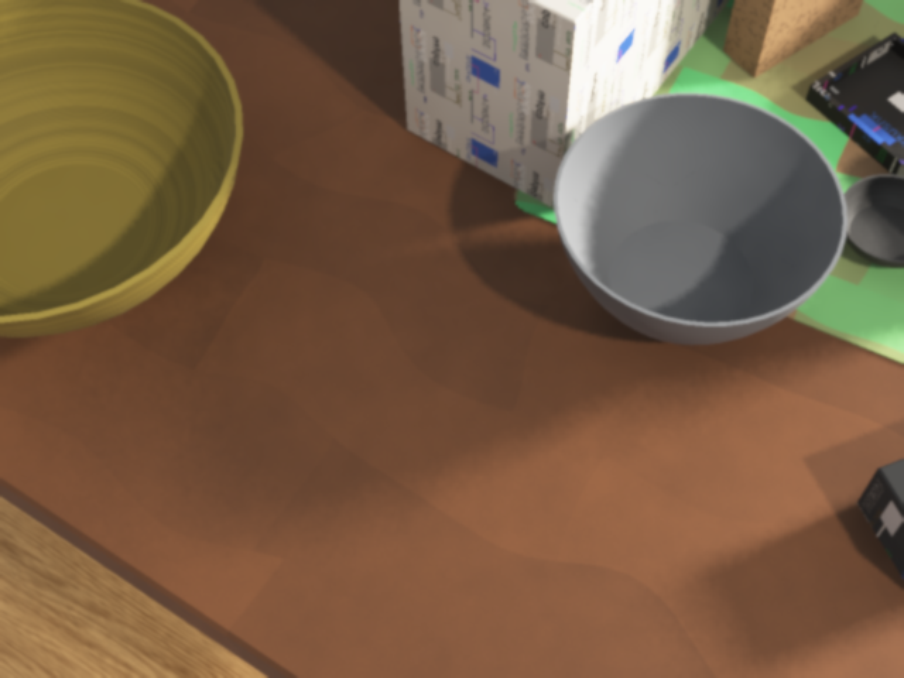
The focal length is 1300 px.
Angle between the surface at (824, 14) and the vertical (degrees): 0
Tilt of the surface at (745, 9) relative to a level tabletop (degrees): 90
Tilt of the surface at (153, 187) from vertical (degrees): 76
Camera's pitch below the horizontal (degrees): 59
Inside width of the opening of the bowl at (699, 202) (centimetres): 11.7
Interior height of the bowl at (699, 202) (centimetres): 5.6
